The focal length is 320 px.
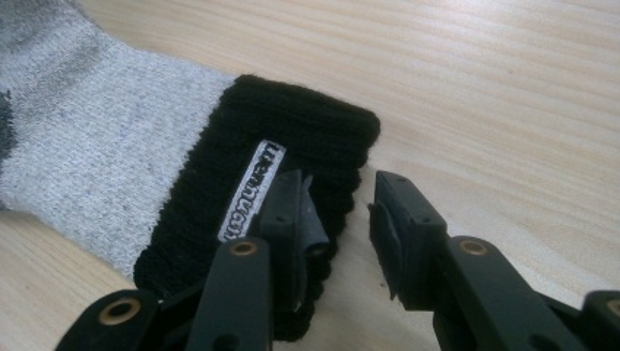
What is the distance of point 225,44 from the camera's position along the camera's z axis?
0.595 feet

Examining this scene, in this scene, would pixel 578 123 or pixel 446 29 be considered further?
pixel 446 29

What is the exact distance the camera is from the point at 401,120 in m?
0.146

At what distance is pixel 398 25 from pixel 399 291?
5.49 inches

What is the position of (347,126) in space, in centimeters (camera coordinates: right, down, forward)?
(1.4, -1.8, 12.0)

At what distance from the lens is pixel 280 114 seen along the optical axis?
13.1cm

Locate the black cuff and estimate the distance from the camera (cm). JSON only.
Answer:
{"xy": [293, 123], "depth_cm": 12.8}

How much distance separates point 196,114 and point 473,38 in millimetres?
142

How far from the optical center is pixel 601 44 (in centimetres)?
14.1

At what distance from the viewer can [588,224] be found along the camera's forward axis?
118mm

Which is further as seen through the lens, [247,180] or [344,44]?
[344,44]

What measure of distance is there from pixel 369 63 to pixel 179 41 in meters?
0.114

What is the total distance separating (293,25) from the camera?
0.582 feet

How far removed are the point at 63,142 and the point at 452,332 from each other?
7.81 inches

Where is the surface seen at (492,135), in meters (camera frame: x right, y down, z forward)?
(0.079, -0.017, 0.136)

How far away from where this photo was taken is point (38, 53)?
18.5cm

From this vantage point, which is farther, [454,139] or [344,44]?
[344,44]

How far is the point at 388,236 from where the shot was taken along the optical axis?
0.286ft
